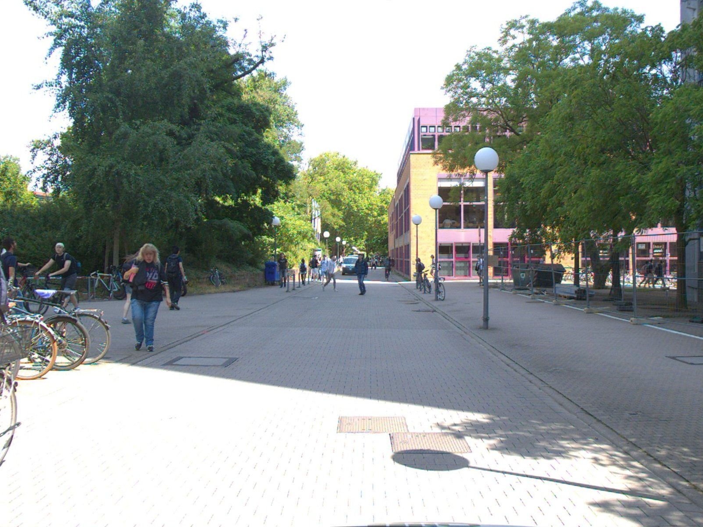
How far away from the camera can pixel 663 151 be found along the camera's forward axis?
1834 cm

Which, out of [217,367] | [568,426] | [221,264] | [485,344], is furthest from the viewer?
[221,264]

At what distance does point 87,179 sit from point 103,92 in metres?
2.90

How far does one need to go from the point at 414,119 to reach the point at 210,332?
40.8 metres

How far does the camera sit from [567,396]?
26.1 feet

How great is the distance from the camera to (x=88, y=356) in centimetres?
1069

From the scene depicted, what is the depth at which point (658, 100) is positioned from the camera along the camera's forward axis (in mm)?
18217

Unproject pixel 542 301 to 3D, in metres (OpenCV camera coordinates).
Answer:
(6.46, 1.24, 23.69)

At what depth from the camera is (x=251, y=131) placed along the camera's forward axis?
37085mm

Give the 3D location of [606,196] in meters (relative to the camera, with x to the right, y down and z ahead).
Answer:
(8.02, -2.02, 21.92)

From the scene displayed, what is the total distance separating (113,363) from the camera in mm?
10122

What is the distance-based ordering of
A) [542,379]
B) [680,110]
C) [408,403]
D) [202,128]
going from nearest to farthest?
[408,403]
[542,379]
[680,110]
[202,128]

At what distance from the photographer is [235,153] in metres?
33.7

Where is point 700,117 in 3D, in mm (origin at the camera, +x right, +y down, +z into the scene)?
(8158, -3255, 16208)

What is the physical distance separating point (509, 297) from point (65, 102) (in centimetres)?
1720

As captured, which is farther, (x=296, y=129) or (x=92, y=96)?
(x=296, y=129)

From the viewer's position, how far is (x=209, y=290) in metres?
31.1

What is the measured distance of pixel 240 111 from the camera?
38405 mm

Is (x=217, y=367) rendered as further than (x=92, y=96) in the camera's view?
No

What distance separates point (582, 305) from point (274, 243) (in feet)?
110

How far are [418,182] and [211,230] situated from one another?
20.1 meters

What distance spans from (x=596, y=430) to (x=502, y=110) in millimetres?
29024

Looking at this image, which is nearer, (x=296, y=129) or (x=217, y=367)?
(x=217, y=367)
